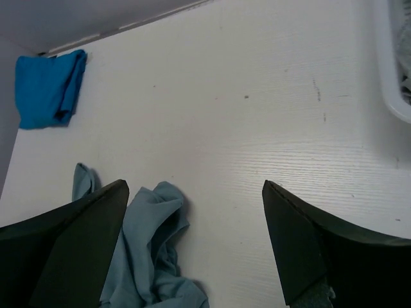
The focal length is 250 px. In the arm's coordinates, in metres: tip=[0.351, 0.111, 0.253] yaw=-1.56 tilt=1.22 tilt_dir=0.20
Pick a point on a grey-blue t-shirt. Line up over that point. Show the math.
Grey-blue t-shirt: at (151, 250)
Spot straight below the gripper: (279, 213)
Error right in the image ≈ -0.181 m
Error up in the image ≈ -0.052 m
Image right, in the arm's axes = (cos(yaw), sin(yaw)) = (cos(-1.56), sin(-1.56)) = (0.011, -1.000)
Image up, in the arm's axes = (-sin(yaw), cos(yaw)) = (1.000, 0.011)
Move = error right × image right + error up × image up = -0.181 × (0.011, -1.000) + (-0.052) × (1.000, 0.011) = (-0.054, 0.180) m
Goal = tip + move = (0.351, 0.111) + (-0.054, 0.180) = (0.297, 0.291) m
Length of the move = √((-0.054)² + 0.180²) = 0.188 m
Already lined up (within 0.02 m)? 0.188 ≥ 0.02, so no
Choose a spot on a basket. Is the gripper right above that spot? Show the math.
Basket: at (395, 83)
Spot straight below the gripper: (279, 213)
Error right in the image ≈ 0.137 m
Error up in the image ≈ 0.108 m
Image right, in the arm's axes = (cos(yaw), sin(yaw)) = (cos(-1.56), sin(-1.56)) = (0.011, -1.000)
Image up, in the arm's axes = (-sin(yaw), cos(yaw)) = (1.000, 0.011)
Move = error right × image right + error up × image up = 0.137 × (0.011, -1.000) + 0.108 × (1.000, 0.011) = (0.110, -0.136) m
Goal = tip + move = (0.351, 0.111) + (0.110, -0.136) = (0.461, -0.025) m
Length of the move = √(0.110² + (-0.136)²) = 0.175 m
Lined up (within 0.02 m)? 0.175 ≥ 0.02, so no
